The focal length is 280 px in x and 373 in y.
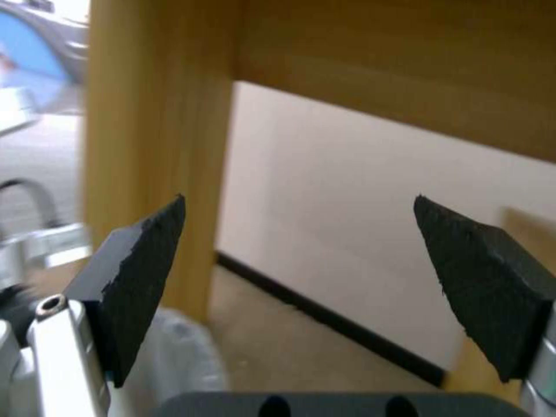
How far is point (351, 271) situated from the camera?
84.4 centimetres

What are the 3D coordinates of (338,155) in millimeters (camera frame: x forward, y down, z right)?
(813, -117, 175)

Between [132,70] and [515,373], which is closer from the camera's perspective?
[515,373]

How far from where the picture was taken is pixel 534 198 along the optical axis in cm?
65.5

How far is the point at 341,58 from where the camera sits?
1.954ft

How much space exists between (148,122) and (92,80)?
109 mm

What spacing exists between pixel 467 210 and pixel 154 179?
2.384ft

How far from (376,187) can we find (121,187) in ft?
2.03

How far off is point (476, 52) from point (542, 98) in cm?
11.3

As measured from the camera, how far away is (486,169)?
0.67m

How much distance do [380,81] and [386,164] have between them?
22.7 cm

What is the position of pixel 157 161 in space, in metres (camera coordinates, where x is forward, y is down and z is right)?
(0.531, -0.068, -0.229)

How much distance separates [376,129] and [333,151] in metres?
0.13

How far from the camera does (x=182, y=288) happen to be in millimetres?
683

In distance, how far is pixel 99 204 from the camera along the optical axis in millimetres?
440

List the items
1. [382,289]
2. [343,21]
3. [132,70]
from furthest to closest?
[382,289]
[343,21]
[132,70]

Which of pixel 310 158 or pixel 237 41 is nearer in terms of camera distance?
pixel 237 41

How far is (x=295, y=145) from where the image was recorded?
0.86 metres

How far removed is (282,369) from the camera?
2.484 feet

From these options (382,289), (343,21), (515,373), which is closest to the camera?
(515,373)

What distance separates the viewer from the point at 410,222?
0.76m

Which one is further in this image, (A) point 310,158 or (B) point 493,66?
(A) point 310,158

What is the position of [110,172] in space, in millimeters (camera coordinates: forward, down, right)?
(446, -44, -268)
